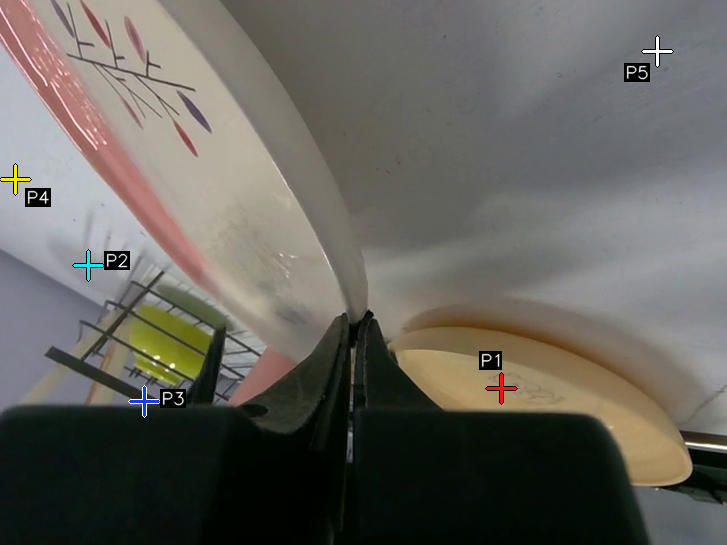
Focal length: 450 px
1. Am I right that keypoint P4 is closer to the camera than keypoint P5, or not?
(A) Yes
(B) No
(B) No
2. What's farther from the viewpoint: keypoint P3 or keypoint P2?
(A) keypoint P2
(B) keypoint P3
(A) keypoint P2
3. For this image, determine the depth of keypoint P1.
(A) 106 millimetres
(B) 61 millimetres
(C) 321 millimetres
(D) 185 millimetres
(C) 321 millimetres
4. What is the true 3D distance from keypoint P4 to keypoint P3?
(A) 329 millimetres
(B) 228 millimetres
(B) 228 millimetres
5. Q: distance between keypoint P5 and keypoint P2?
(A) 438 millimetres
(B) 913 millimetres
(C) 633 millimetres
(C) 633 millimetres
